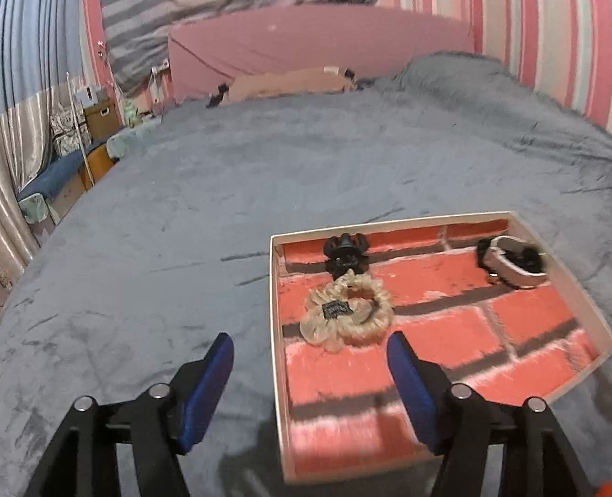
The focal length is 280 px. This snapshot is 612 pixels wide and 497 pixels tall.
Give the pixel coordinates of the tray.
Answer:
(582, 301)

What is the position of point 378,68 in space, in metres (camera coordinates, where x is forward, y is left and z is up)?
(1.405, -0.433, 1.089)

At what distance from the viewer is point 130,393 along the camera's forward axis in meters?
0.19

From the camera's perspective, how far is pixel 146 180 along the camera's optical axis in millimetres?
565

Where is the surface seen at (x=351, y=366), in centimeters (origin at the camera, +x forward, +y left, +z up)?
(21.2, -3.6, -9.5)

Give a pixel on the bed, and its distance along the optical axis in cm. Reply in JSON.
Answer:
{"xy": [308, 166], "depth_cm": 51.7}

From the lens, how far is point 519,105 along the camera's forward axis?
640mm

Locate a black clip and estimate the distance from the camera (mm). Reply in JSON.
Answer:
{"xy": [347, 253], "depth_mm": 268}

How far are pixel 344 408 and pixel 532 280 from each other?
0.792ft

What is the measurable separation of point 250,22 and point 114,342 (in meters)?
1.75

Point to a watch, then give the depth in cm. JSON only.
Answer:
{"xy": [514, 262], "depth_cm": 25.8}

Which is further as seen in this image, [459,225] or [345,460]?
[459,225]

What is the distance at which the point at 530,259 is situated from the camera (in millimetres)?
246

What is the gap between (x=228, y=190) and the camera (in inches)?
18.64

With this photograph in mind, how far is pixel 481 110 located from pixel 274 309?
1010mm

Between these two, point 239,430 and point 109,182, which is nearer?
point 239,430

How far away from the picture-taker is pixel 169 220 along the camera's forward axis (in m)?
0.41

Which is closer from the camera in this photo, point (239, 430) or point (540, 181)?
point (239, 430)

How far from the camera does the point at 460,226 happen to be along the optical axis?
1.048 ft

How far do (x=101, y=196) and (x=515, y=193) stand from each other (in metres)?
0.90

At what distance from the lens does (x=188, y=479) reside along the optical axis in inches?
5.50

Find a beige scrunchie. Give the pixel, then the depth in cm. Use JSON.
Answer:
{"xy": [347, 310], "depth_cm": 23.1}
